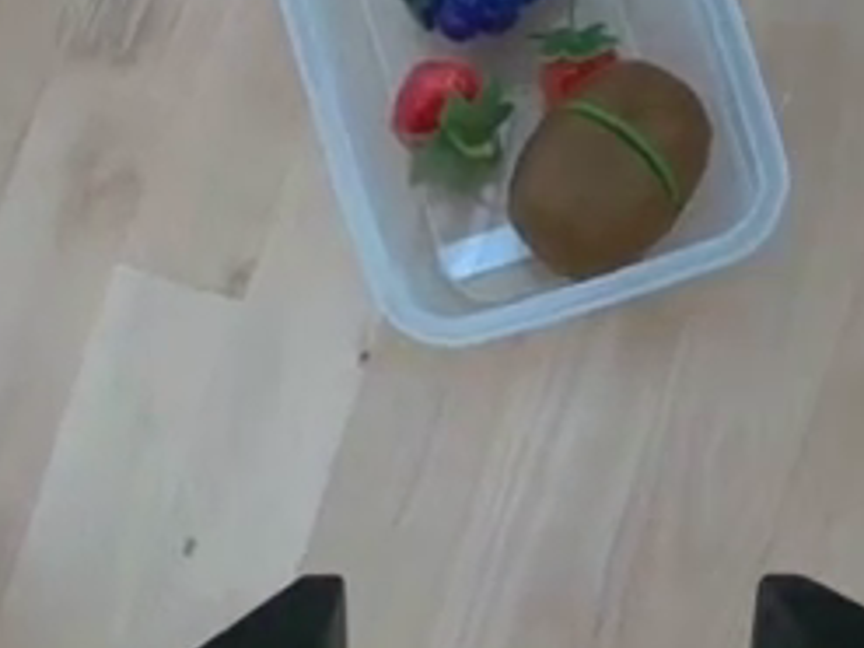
Can I get the width of the brown fruit?

I'd put it at 0.065 meters.

